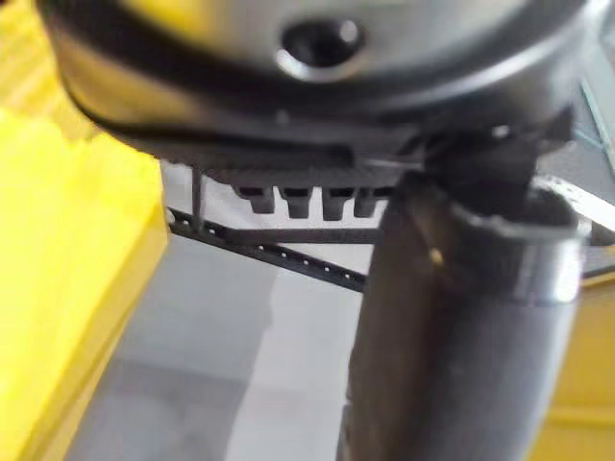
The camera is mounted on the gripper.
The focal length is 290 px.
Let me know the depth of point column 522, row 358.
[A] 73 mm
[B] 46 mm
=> B
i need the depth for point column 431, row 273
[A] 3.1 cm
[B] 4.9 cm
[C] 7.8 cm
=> B
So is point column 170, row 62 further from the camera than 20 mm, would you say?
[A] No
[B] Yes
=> B
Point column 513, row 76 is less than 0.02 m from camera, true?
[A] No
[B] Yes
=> A
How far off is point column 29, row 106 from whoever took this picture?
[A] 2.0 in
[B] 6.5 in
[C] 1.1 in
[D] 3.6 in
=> B
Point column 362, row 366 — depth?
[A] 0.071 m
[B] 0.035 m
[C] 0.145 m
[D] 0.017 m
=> A
